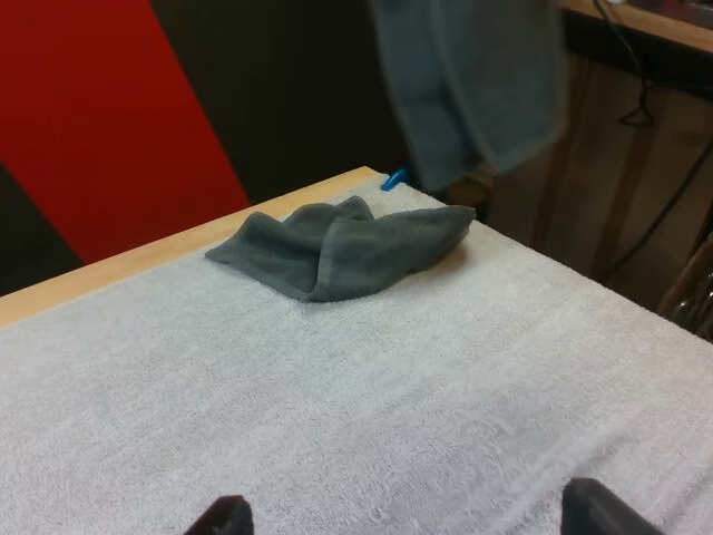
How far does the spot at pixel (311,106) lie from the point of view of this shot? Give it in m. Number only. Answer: 1.304
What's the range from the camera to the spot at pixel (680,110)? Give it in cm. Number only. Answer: 125.2
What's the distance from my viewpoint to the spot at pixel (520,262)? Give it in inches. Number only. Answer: 28.9
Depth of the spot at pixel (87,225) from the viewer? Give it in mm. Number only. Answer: 1121
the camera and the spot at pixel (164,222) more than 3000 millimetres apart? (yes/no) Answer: No.
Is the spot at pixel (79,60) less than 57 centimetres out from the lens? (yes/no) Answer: No.
